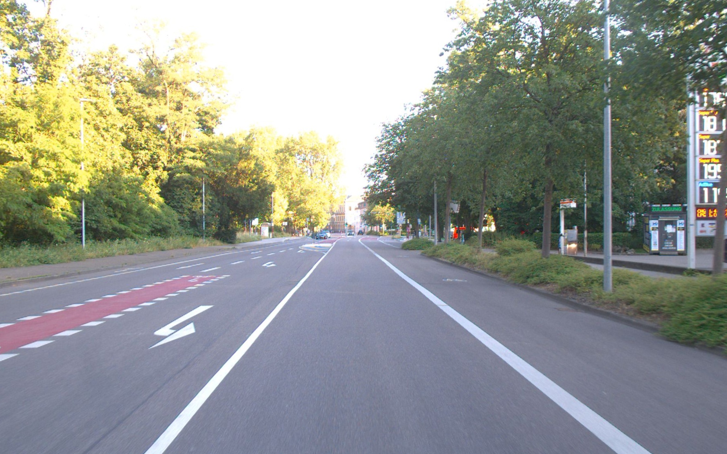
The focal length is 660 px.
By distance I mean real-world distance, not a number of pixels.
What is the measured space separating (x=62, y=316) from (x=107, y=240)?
3709cm

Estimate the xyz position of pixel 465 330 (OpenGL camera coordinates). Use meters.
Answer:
(1.54, -1.49, -10.00)

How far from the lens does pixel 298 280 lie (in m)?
19.7

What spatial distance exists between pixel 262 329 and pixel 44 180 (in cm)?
3083

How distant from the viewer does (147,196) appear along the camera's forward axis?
1853 inches

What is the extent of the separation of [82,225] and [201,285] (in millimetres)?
25997

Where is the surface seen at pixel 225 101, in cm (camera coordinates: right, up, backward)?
(-1348, 1167, -6462)

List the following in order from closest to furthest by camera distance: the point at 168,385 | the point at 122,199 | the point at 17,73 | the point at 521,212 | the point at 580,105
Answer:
the point at 168,385
the point at 580,105
the point at 17,73
the point at 122,199
the point at 521,212

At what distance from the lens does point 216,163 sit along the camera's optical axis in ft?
217

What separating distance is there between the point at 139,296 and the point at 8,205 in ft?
58.0

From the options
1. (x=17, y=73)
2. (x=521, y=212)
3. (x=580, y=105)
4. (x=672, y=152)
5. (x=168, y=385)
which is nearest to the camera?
(x=168, y=385)

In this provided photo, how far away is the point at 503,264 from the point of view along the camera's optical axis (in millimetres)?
22259

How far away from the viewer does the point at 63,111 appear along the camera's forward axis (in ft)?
108

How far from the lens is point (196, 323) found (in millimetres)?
10612

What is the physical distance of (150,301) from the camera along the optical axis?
47.2 ft

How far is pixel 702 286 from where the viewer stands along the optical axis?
34.5 feet

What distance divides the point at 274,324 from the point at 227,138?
53855 millimetres

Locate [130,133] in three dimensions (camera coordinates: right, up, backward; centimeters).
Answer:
(-2118, 808, -6020)

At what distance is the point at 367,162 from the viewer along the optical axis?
62.7 meters

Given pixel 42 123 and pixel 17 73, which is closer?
pixel 42 123

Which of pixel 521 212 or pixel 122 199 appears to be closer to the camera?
pixel 122 199

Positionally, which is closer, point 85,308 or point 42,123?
point 85,308

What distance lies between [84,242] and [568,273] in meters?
29.7
